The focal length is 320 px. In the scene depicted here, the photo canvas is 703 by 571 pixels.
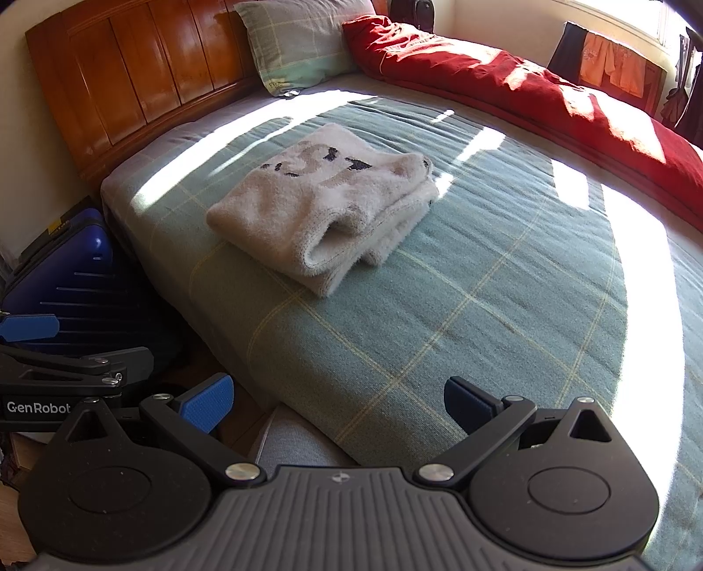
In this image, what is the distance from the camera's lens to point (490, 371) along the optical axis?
0.995ft

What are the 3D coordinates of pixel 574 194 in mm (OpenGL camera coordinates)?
(472, 216, -514)

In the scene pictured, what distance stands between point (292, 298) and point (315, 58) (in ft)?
3.071

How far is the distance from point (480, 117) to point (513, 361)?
0.718 meters

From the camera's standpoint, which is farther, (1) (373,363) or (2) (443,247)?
(2) (443,247)

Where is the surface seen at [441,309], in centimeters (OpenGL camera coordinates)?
(11.1, -0.9, -35.1)

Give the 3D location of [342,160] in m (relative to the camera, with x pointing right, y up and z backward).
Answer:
(0.001, 0.195, -0.427)

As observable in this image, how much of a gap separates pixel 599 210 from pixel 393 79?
75.4 cm

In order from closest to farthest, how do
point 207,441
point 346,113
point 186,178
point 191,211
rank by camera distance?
point 207,441
point 191,211
point 186,178
point 346,113

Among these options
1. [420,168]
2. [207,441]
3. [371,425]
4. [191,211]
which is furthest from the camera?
[191,211]

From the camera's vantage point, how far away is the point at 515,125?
703mm

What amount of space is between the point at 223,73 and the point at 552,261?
102.3 cm

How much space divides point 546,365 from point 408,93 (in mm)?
875

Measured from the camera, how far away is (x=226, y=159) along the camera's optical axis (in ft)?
1.968

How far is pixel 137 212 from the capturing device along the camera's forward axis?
542mm

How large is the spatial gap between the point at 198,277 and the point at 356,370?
261 mm

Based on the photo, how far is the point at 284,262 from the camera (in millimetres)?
327

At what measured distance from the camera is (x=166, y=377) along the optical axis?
88.8cm

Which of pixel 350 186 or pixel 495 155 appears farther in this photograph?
pixel 495 155

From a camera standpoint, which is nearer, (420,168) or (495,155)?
(420,168)

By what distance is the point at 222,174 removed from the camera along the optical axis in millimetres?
562

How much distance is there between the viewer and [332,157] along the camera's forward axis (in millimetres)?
430

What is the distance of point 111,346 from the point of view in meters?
0.661
